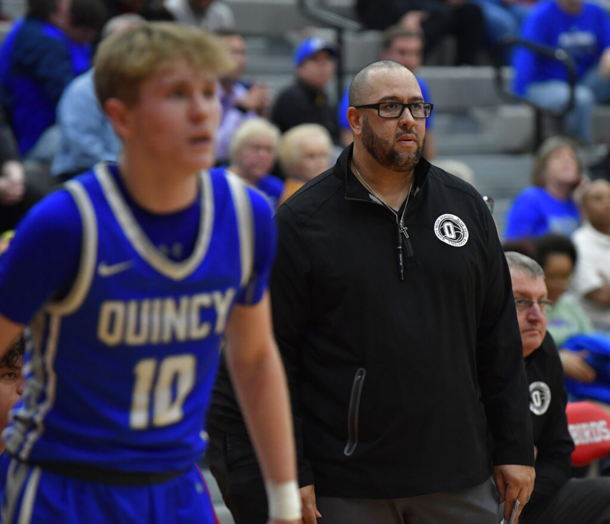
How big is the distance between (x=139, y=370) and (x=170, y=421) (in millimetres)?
155

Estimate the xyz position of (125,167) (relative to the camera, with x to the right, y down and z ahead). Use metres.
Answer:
(-0.31, -0.16, 3.28)

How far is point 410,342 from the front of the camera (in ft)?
16.4

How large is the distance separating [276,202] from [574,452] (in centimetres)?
436

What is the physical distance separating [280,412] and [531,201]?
30.4ft

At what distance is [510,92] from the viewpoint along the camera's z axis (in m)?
17.5

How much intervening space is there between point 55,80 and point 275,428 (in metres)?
8.46

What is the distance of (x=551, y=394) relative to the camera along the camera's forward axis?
654 cm

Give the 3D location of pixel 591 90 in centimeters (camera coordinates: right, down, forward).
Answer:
(270, -162, 1816)

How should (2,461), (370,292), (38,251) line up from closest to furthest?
(38,251)
(2,461)
(370,292)

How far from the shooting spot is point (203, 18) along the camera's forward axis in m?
14.4

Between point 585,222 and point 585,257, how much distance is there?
125 cm

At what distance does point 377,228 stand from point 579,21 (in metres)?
12.6

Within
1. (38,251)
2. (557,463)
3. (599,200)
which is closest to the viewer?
(38,251)

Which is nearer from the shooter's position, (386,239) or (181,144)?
(181,144)

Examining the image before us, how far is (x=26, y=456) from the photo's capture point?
339cm

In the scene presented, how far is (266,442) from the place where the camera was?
11.8ft

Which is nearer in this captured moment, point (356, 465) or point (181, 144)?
point (181, 144)

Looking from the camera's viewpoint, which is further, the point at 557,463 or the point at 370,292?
the point at 557,463

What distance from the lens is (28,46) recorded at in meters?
11.6

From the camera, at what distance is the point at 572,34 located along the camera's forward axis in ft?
57.2

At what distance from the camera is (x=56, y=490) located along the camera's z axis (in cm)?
332

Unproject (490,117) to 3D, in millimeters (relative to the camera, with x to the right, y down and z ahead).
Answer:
(1741, -1353, 18031)
